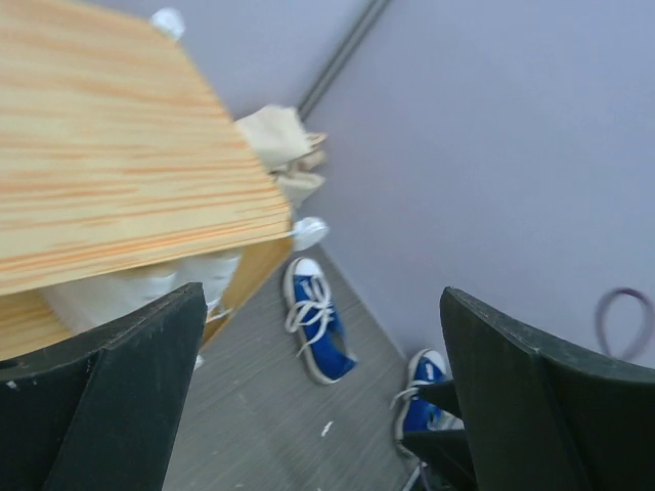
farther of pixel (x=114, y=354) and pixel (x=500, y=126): Pixel (x=500, y=126)
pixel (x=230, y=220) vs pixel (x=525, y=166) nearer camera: Pixel (x=230, y=220)
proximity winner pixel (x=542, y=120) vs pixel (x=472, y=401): Pixel (x=472, y=401)
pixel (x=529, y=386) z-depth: 86 mm
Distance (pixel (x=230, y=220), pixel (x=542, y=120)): 594 mm
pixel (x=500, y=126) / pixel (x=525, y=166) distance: 84 mm
